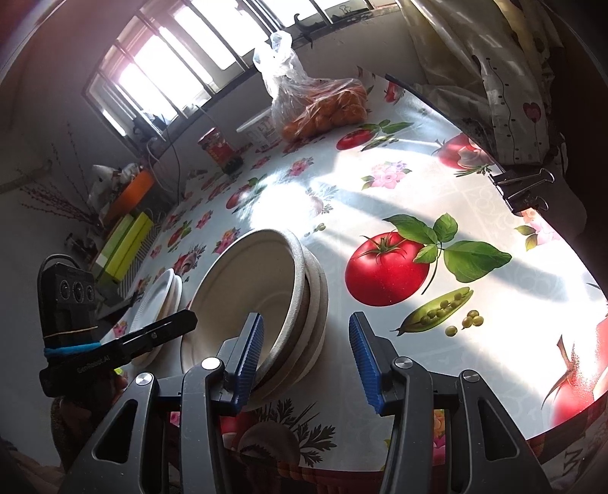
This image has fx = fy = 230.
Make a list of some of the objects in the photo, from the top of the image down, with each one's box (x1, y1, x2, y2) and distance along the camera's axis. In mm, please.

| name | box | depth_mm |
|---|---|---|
| clear plastic bag | [253, 31, 367, 142] | 411 |
| orange fruit | [339, 90, 360, 108] | 348 |
| orange fruit | [343, 105, 367, 125] | 359 |
| white plastic container | [236, 107, 282, 151] | 507 |
| orange fruit | [331, 109, 347, 127] | 384 |
| orange fruit | [315, 113, 333, 133] | 403 |
| orange fruit | [297, 117, 317, 139] | 419 |
| orange fruit | [281, 121, 298, 142] | 450 |
| red-lidded jar | [198, 127, 243, 174] | 531 |
| orange basket | [103, 170, 155, 225] | 685 |
| beige paper bowl | [181, 229, 310, 387] | 192 |

